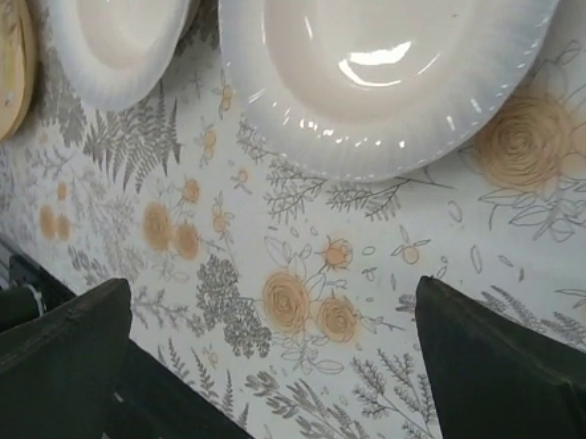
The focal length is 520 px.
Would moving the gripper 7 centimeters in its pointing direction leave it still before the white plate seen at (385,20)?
yes
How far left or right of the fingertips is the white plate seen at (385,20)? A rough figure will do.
Probably 5 centimeters to the right.
